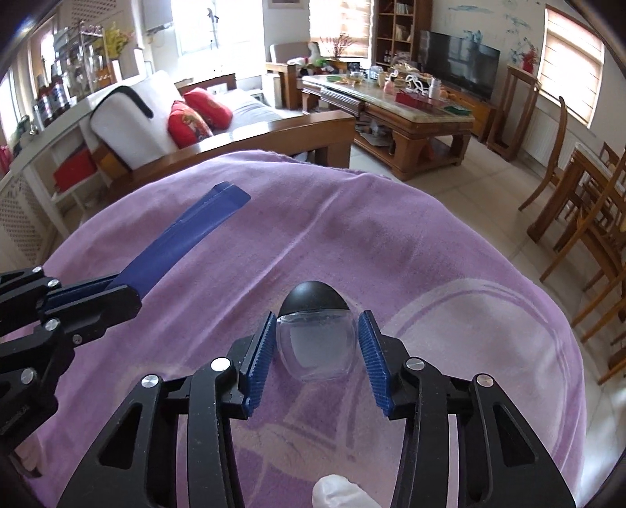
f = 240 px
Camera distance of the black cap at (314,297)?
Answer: 118 mm
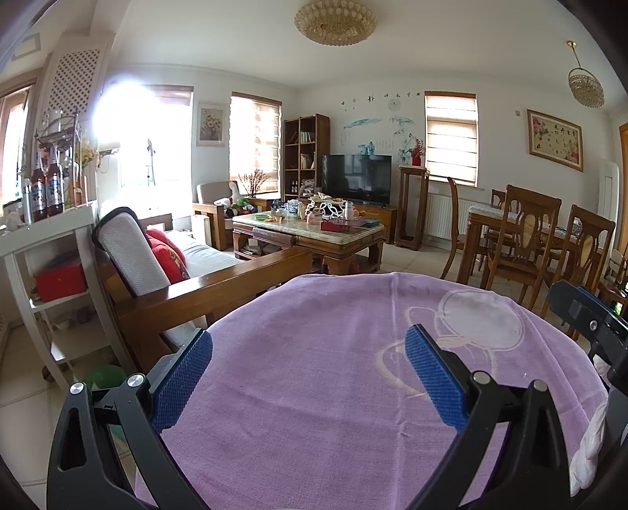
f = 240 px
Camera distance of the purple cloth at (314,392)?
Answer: 211 mm
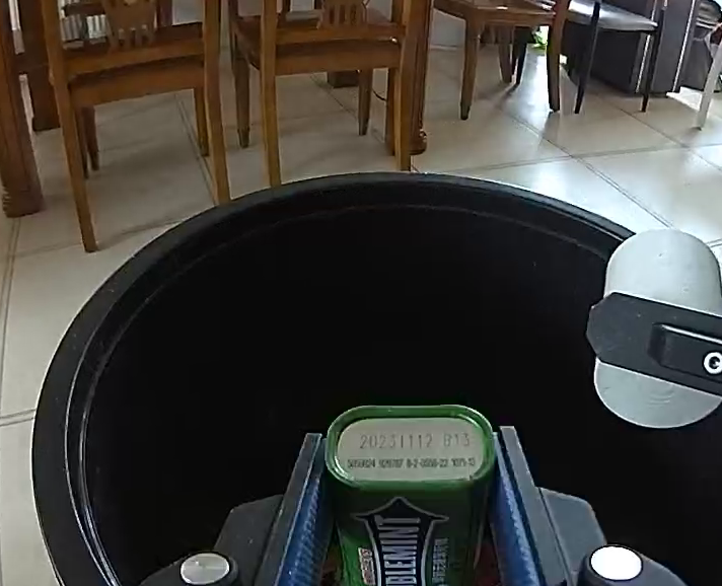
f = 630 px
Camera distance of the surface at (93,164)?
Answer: 1943 mm
